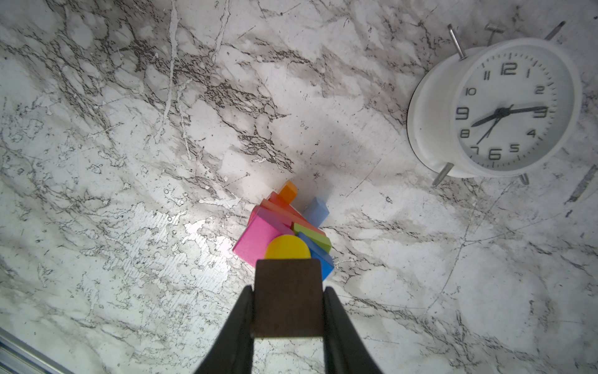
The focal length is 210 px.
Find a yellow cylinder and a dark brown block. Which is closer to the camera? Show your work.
Yellow cylinder: at (287, 248), depth ≈ 12.4 cm
Dark brown block: at (287, 301), depth ≈ 8.7 cm
Comparison: 8.7 < 12.4
Closer: dark brown block
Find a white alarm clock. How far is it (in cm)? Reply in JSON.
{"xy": [498, 110], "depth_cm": 17.5}
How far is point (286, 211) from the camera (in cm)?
17.5
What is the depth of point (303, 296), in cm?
8.8
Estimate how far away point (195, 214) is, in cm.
24.3
